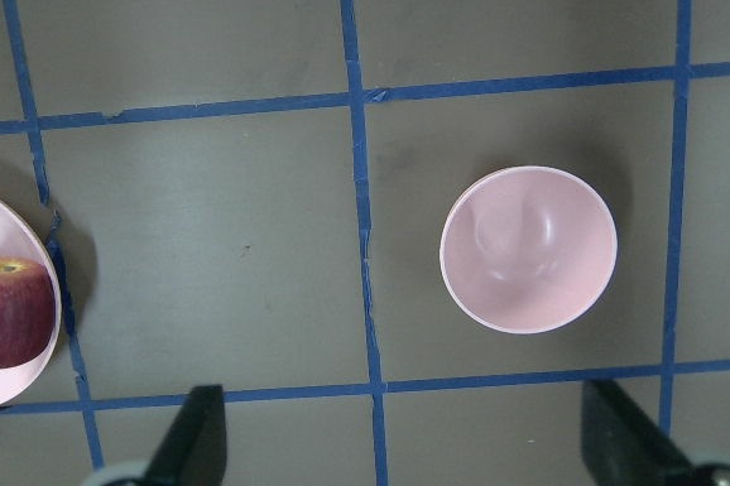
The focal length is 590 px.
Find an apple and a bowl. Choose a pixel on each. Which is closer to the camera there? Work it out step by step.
Apple: pixel (1, 296), depth: about 39.6 cm
Bowl: pixel (528, 240), depth: about 44.6 cm
Compare the depths: 39.6 < 44.6
Answer: apple
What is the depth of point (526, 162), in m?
0.440
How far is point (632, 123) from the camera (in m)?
0.431
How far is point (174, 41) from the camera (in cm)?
42.2
